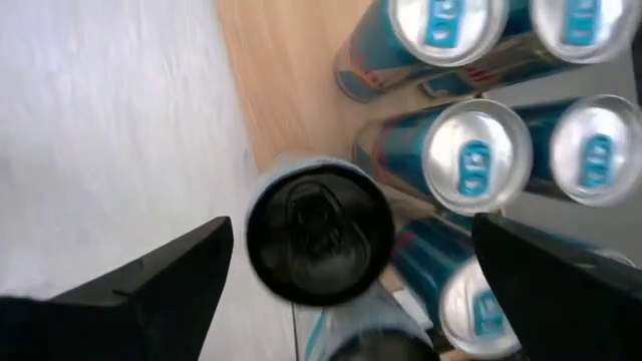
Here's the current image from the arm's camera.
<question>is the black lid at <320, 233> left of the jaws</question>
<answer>Yes.</answer>
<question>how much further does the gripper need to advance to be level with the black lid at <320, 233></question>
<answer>11mm.</answer>
